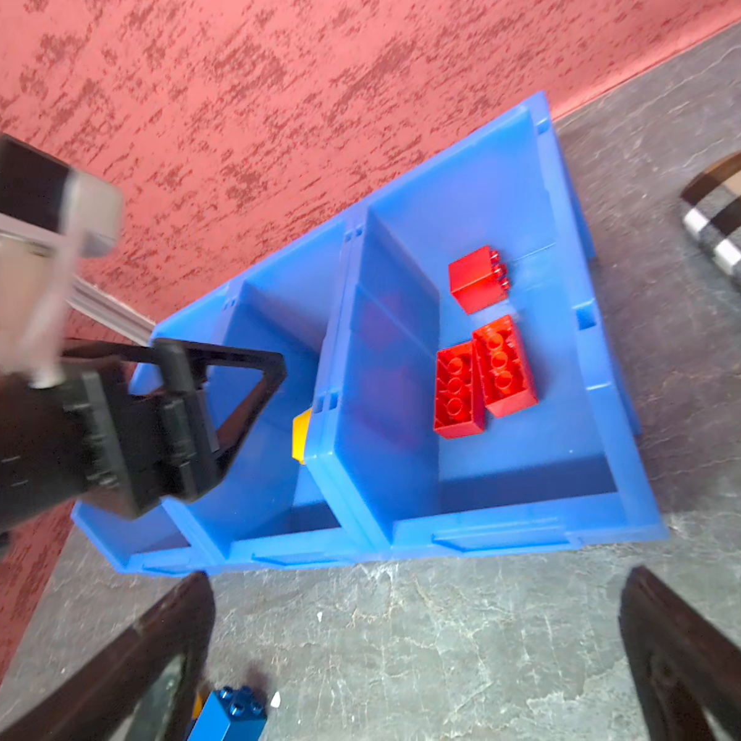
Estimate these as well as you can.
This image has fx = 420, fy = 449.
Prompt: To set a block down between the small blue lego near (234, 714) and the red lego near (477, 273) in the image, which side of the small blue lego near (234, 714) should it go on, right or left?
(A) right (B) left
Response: A

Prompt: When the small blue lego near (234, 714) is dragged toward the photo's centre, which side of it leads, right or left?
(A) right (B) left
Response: A

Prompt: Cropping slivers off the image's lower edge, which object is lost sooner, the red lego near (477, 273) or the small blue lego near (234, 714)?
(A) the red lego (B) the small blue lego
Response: B

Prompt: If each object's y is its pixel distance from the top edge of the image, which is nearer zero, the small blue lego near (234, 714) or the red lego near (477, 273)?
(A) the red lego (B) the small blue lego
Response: A

